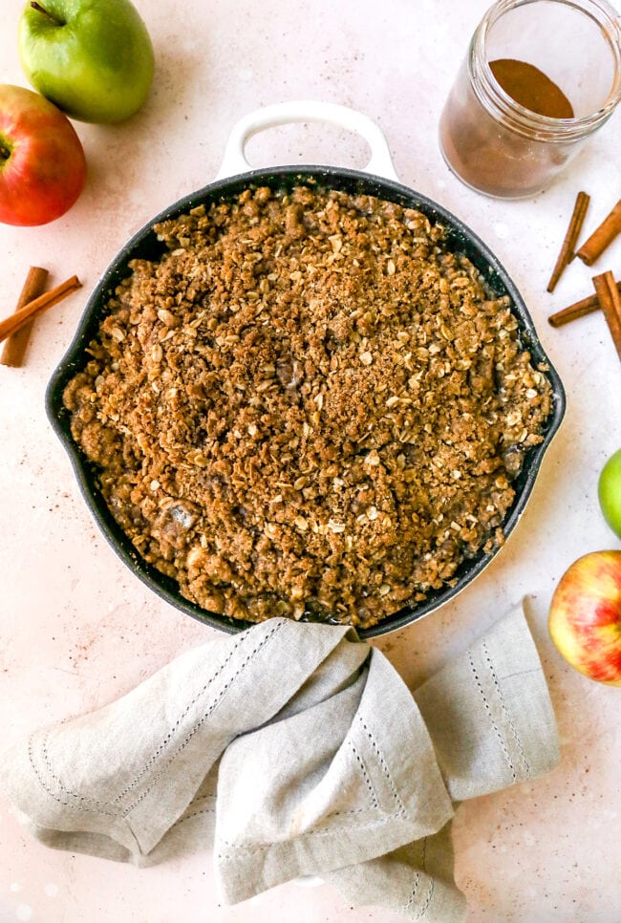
[INFO] nearer of the browned crumble crust and the spot at pixel 246,11: the browned crumble crust
[INFO] direct distance the black cast iron skillet at 294,179–the cinnamon stick at 569,238: 17.2 cm
[INFO] depth to the black cast iron skillet: 59.8 cm
[INFO] line length the spot at pixel 552,240 to the white skillet handle at 306,115: 16.9 cm
